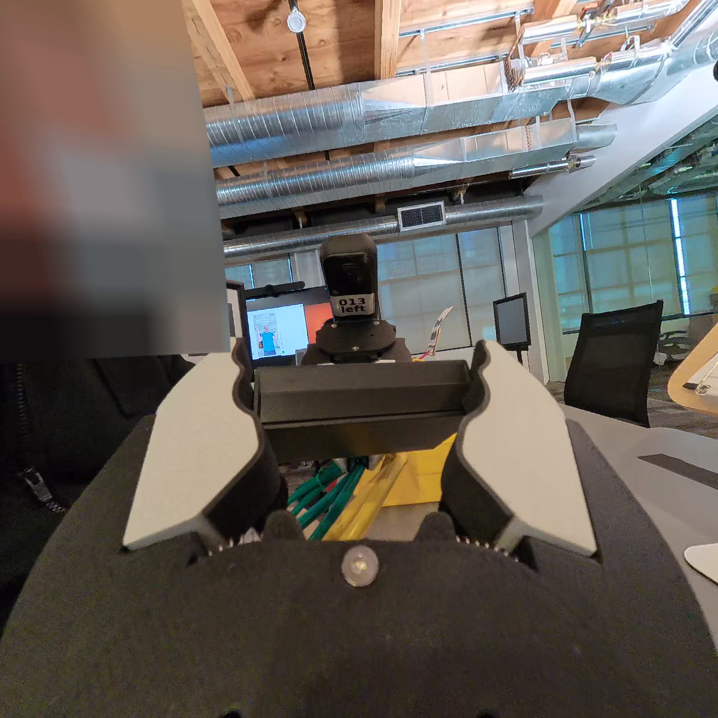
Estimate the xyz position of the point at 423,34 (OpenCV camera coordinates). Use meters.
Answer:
(0.506, -2.559, 2.376)

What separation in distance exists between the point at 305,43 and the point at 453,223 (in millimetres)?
2831

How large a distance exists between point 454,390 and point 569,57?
13.532 ft

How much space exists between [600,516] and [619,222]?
6.875 metres

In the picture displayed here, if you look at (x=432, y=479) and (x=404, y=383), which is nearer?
(x=404, y=383)

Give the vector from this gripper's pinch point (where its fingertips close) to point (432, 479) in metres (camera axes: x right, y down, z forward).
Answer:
(0.119, 0.207, 0.347)

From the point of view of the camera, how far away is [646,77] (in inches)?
94.30

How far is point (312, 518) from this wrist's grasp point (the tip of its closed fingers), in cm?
10.2

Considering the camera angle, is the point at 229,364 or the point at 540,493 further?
the point at 229,364

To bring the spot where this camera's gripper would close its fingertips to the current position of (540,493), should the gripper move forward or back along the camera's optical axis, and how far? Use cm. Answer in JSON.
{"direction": "back", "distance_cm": 7.9}

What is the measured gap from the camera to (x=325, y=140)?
103.35 inches

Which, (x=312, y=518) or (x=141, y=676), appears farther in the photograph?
(x=312, y=518)

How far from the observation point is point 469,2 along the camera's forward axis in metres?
2.276

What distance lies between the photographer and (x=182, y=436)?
7.6cm

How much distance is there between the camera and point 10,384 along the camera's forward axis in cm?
26.0

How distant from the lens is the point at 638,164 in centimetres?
300.8

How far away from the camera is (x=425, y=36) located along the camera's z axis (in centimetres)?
248.1

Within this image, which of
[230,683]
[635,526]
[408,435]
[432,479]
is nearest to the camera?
[230,683]

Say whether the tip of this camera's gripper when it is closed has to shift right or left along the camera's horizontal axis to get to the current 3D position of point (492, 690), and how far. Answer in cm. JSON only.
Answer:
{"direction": "right", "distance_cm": 1.6}

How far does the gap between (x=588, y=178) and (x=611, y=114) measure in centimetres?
59.5

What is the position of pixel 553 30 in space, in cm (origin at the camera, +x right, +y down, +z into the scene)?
(140.0, -236.6, 216.7)

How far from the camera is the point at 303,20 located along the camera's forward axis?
2032 mm

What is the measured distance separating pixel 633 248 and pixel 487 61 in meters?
4.120

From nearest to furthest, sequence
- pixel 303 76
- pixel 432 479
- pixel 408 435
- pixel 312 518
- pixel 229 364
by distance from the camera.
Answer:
pixel 229 364 → pixel 408 435 → pixel 312 518 → pixel 432 479 → pixel 303 76

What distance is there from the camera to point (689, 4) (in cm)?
220.8

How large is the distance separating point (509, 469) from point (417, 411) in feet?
0.156

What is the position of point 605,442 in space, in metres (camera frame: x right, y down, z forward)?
(0.538, 0.181, 0.657)
